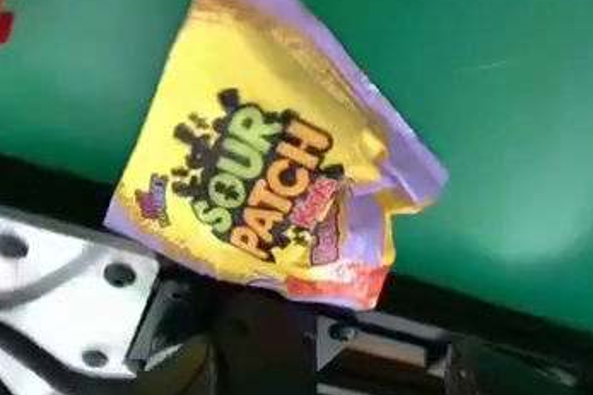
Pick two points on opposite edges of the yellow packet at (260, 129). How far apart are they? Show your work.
Real size ≈ 7.3 cm
Endpoints: (158, 84), (428, 204)
Size in pixels = √((428 − 158)² + (204 − 84)²) = 295 px
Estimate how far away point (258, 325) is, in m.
0.148
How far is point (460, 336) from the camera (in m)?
0.187
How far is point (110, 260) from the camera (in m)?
0.154
